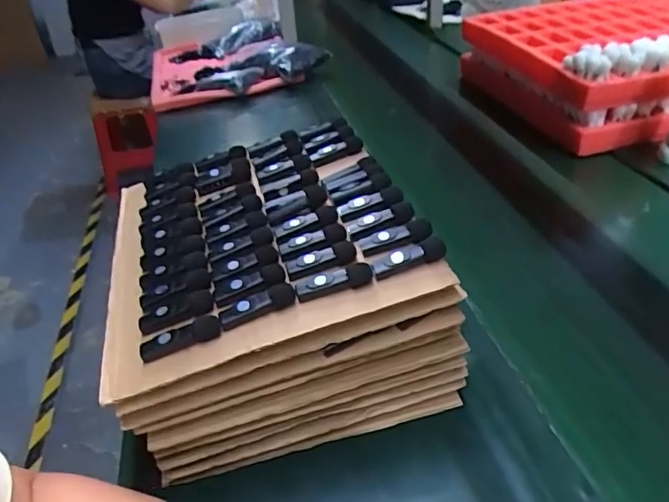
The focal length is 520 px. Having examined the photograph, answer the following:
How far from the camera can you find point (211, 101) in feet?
4.21

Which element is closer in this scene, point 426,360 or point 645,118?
point 426,360

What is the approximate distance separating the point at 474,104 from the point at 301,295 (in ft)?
2.80

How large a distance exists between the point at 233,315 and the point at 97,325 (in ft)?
4.72

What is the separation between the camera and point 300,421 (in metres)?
0.48

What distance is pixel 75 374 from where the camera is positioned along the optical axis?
153.7cm

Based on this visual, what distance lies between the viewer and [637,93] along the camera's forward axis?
0.85 m

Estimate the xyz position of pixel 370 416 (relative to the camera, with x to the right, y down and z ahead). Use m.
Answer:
(0.034, 0.159, 0.501)

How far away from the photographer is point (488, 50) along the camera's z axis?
108.5cm

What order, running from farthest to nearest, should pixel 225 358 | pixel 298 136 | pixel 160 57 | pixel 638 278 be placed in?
pixel 160 57
pixel 638 278
pixel 298 136
pixel 225 358

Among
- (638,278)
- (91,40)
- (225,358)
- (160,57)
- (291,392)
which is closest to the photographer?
(225,358)

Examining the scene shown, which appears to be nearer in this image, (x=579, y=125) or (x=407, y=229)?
(x=407, y=229)

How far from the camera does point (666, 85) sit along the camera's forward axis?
33.29 inches

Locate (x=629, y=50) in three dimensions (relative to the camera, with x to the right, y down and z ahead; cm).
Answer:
(47.3, -32.1, 83.7)

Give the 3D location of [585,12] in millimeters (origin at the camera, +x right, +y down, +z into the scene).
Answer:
(554, -527, 1154)

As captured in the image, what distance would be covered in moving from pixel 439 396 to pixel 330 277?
0.583ft

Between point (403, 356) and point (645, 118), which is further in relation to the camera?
point (645, 118)

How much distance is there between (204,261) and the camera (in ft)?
1.59

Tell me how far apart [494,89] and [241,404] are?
3.298 feet

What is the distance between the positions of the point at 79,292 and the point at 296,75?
1126mm

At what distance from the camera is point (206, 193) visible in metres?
0.61

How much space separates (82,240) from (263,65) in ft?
4.16

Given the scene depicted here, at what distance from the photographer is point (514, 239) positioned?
29.62 inches
